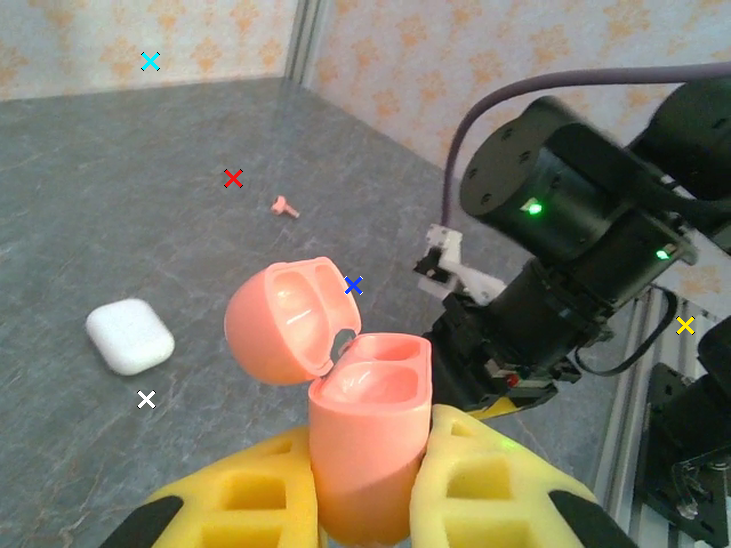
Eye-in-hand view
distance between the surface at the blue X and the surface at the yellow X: 477 millimeters
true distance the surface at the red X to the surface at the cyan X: 264 millimeters
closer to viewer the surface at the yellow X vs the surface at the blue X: the surface at the blue X
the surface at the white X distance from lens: 297 millimeters
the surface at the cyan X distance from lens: 633 millimeters
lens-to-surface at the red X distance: 529 millimeters
